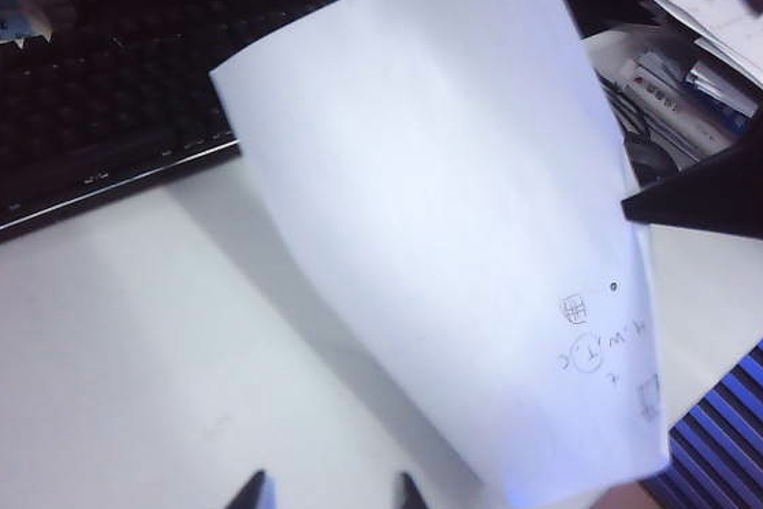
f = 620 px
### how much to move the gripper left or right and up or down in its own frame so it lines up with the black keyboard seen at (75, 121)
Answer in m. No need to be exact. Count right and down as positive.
[-0.20, 0.05]

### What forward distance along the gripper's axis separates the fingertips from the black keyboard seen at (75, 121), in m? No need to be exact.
0.32

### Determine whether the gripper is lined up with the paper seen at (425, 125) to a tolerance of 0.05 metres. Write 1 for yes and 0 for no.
1

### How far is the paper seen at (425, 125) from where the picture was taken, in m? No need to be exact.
0.27

